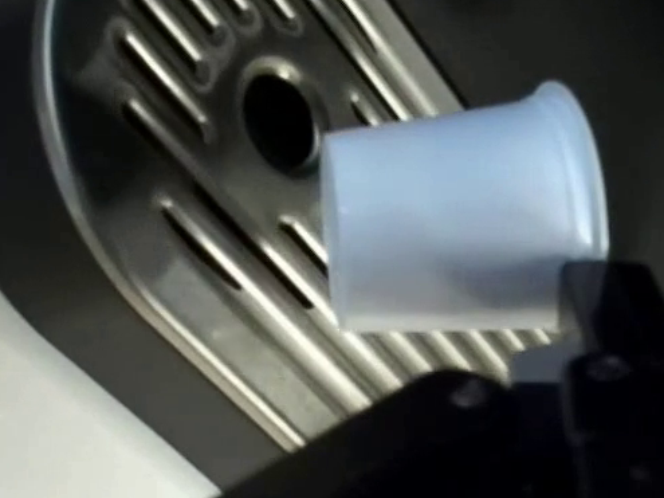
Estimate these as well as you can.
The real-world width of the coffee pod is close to 5 centimetres.
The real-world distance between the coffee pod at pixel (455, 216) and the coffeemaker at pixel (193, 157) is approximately 6 centimetres.
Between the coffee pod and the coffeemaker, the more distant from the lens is the coffeemaker.
